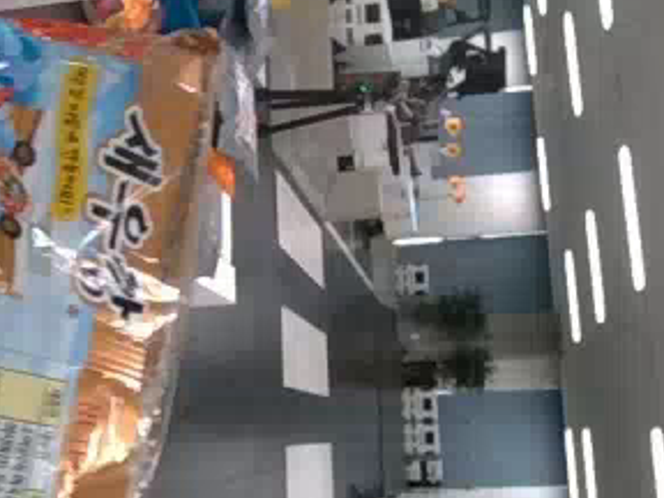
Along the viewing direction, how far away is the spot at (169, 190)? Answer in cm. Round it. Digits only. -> 23
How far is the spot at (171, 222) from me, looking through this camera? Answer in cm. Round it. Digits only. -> 23
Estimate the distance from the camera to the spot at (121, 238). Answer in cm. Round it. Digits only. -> 22
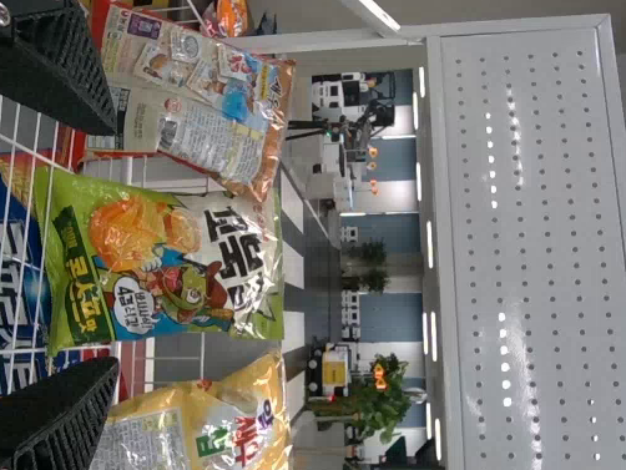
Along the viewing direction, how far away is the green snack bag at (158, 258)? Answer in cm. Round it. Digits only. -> 43
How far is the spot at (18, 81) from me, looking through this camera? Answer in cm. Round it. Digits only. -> 12
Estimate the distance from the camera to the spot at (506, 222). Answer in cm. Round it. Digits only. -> 49
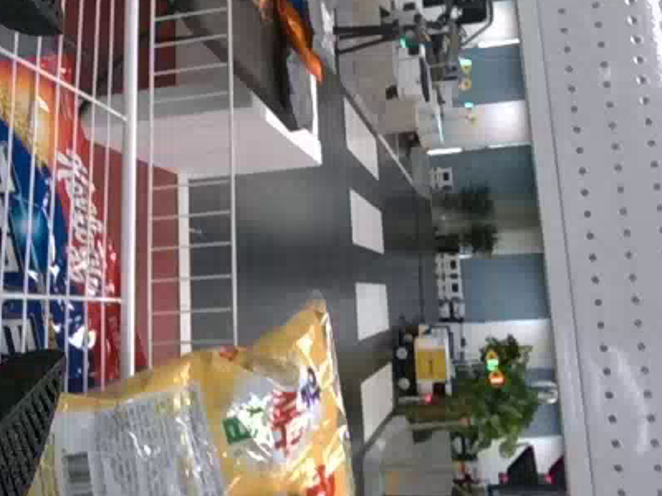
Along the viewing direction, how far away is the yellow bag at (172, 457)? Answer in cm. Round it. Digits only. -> 42
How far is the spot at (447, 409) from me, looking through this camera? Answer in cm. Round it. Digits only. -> 738
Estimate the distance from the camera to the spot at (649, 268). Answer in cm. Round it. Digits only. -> 47
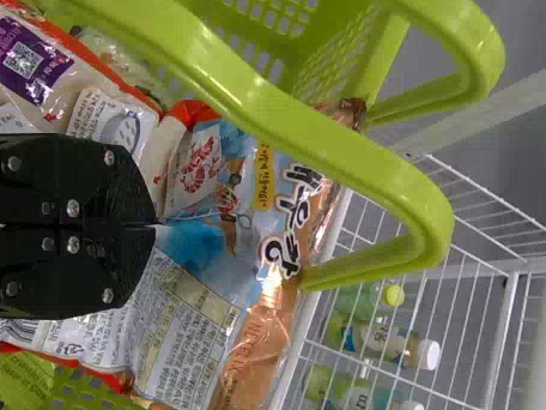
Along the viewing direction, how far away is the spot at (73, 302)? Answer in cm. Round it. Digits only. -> 14
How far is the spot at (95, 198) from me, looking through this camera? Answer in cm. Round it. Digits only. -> 15
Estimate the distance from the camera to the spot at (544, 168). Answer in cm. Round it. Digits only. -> 160
